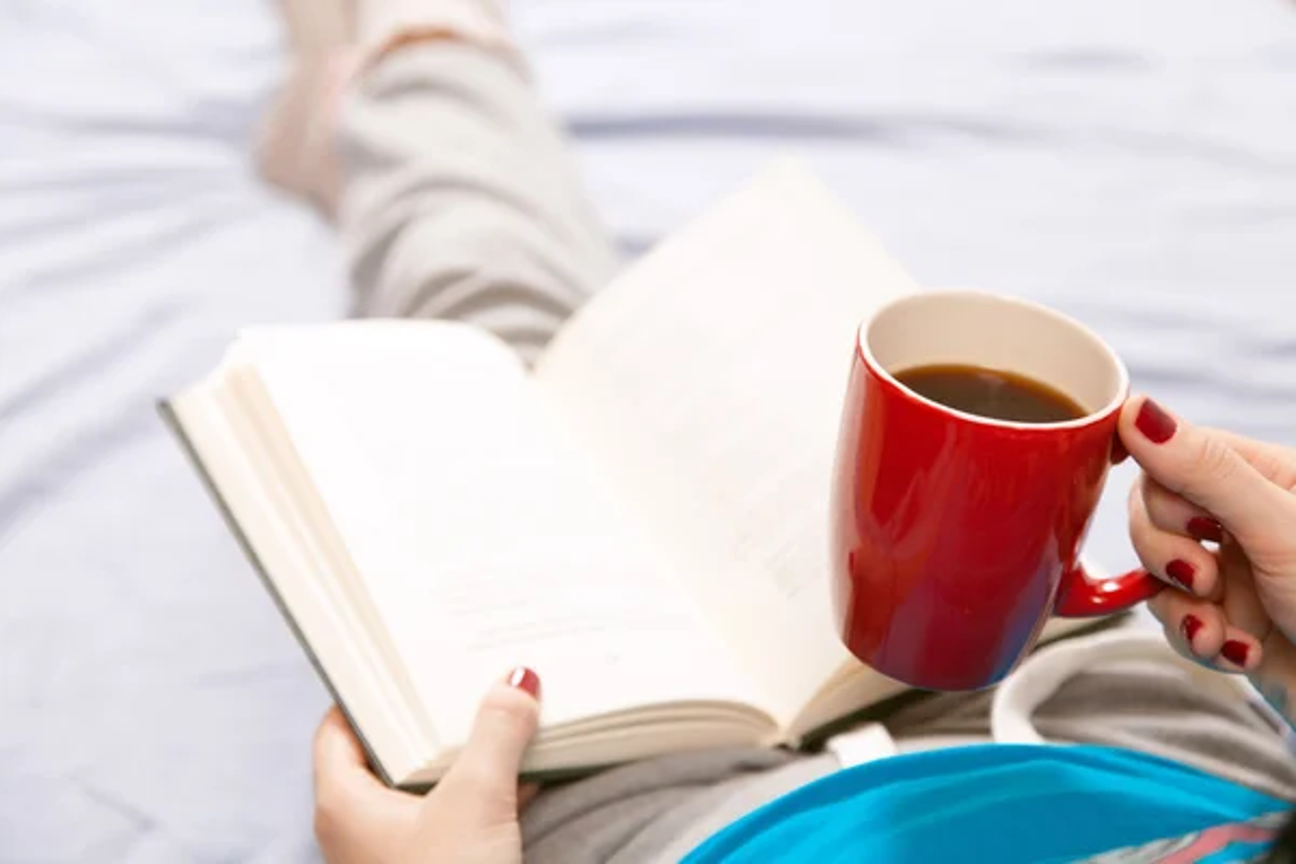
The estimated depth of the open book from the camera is 74.9 centimeters.
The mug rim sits 59.3 centimeters from the camera.
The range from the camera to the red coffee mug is 59.7 centimeters.
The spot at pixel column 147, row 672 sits 77.9 centimeters from the camera.
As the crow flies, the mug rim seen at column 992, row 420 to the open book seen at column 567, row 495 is 20.6 centimeters.
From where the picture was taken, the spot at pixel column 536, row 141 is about 97.7 centimeters away.
